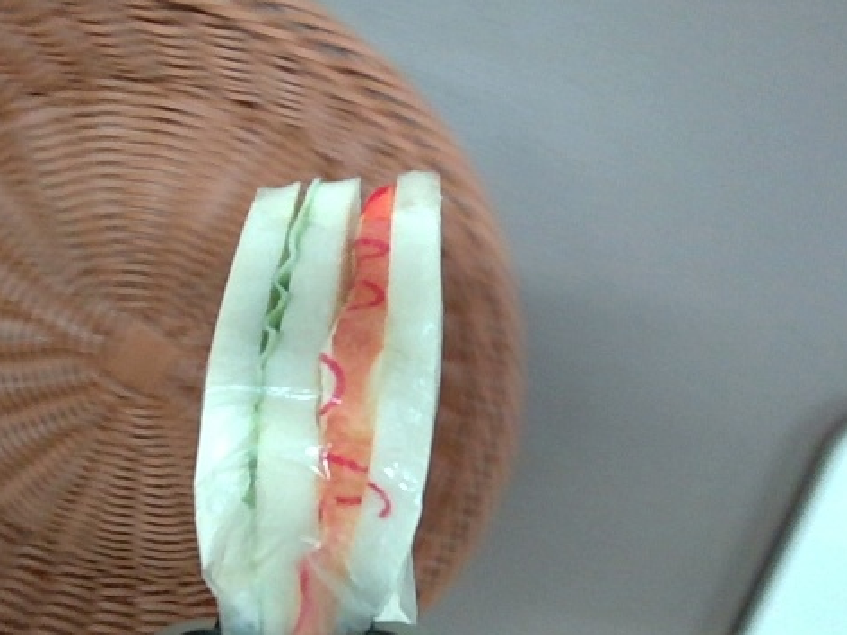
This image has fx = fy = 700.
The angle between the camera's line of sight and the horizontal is 78°.
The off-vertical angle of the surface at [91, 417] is 88°.
